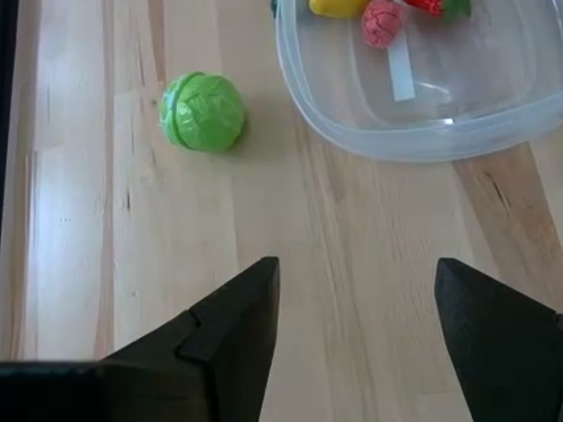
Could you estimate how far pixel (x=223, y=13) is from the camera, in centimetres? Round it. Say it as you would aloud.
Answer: thirty-two centimetres
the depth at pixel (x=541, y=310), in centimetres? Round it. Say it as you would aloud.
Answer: seven centimetres
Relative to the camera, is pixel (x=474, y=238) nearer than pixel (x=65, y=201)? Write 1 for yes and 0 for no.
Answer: 1
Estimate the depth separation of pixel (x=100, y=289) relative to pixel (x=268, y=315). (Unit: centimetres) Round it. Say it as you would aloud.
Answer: twenty centimetres
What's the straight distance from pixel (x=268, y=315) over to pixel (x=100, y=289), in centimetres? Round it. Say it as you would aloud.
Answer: twenty-three centimetres
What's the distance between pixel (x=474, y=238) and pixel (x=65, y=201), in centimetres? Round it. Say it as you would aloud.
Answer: twenty-seven centimetres
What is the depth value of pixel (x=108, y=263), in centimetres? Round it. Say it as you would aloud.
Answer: twenty-nine centimetres
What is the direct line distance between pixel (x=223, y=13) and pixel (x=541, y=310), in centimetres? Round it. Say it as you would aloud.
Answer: thirty-one centimetres
